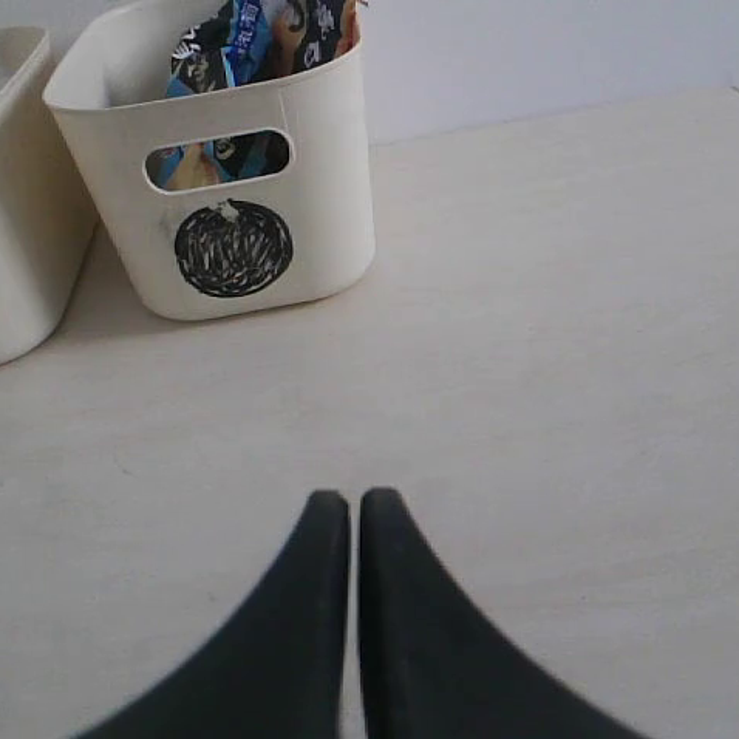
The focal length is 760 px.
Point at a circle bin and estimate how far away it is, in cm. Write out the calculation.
Pixel: (308, 209)
Opposite edges: (79, 168), (367, 143)
Size in the image = sqrt((367 - 79)**2 + (168 - 143)**2) = 289 px
Physical size ~ 16.0 cm
Depth = focal length * physical size / size in the image = 760 * 16.0 / 289 = 42.1 cm
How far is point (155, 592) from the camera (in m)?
0.32
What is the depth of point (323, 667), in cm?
7.1
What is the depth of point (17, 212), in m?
0.45
